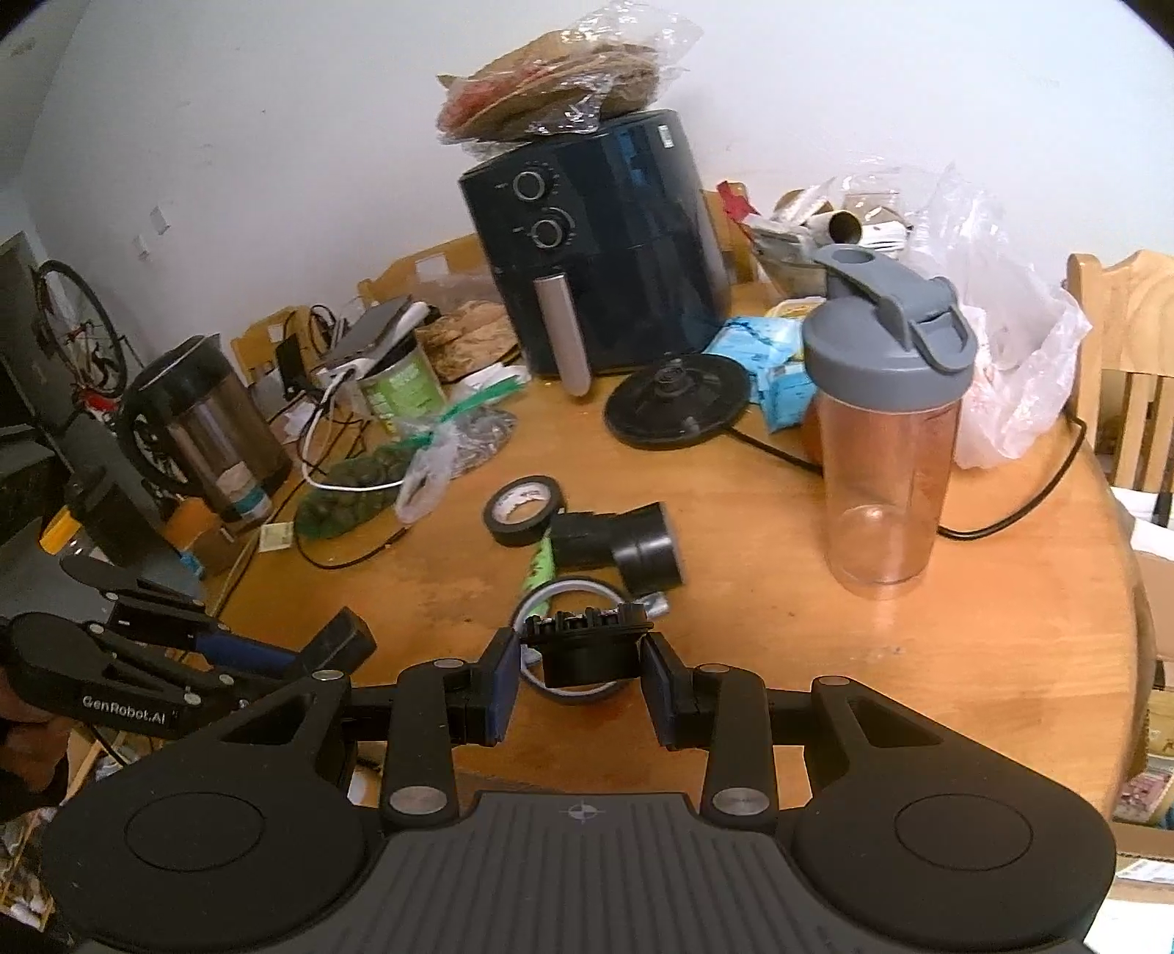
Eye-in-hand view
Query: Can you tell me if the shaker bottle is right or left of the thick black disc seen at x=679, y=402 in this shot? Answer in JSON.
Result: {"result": "right"}
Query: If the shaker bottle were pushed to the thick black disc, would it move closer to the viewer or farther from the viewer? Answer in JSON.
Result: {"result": "farther"}
